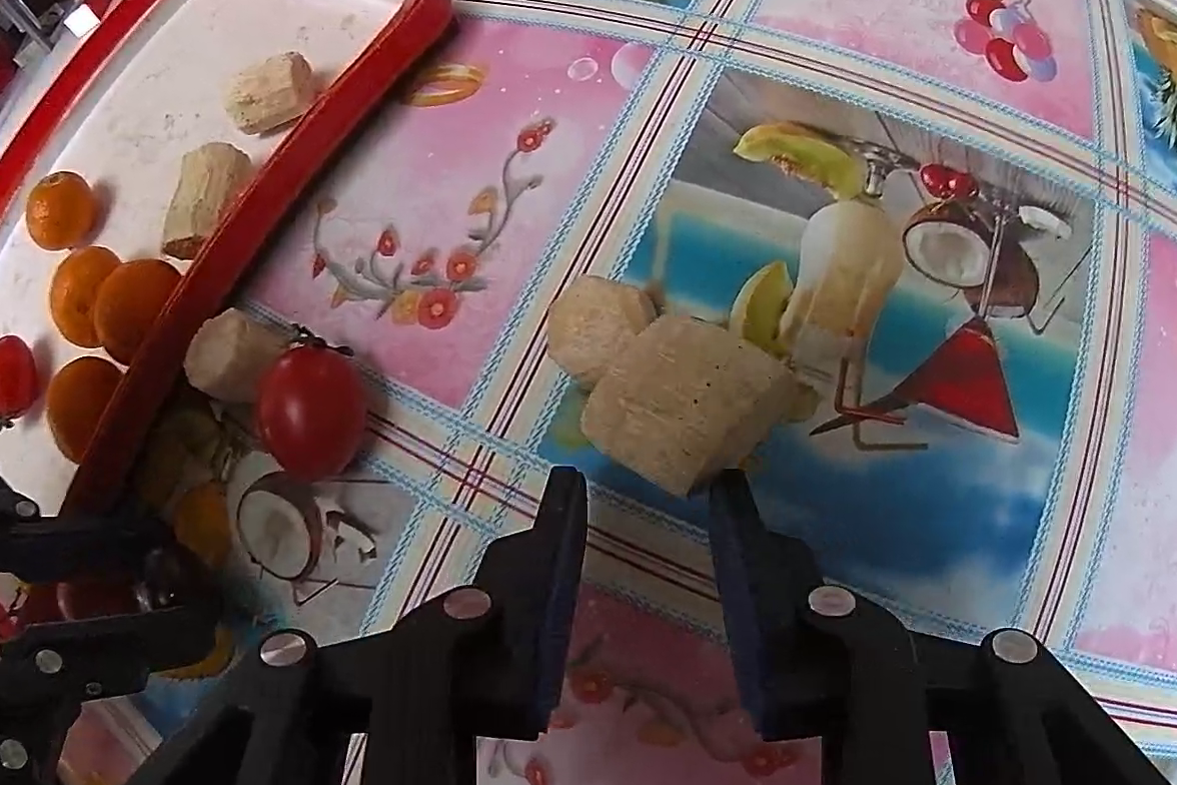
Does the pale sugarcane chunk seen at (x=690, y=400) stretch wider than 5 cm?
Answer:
no
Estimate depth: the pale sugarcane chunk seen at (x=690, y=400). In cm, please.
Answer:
Approximately 11.7 cm.
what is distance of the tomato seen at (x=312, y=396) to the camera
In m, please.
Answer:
Looks like 0.132 m.
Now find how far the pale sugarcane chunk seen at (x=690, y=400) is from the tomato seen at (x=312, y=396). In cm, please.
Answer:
I'd say 8.9 cm.
